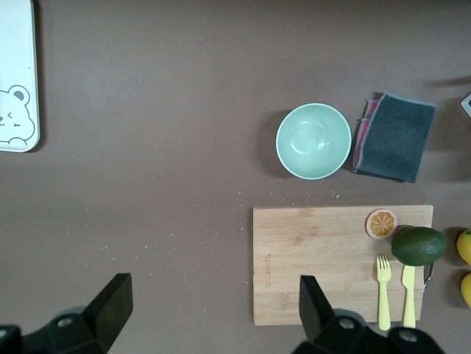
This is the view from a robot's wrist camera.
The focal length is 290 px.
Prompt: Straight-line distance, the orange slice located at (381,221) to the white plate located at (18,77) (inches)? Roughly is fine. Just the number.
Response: 26

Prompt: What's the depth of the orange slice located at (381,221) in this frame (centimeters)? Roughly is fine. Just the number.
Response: 51

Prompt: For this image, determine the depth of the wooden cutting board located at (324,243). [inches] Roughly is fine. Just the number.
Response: 21

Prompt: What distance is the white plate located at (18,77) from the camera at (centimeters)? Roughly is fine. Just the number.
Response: 47

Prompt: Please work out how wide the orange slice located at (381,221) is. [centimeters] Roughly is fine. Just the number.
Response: 6

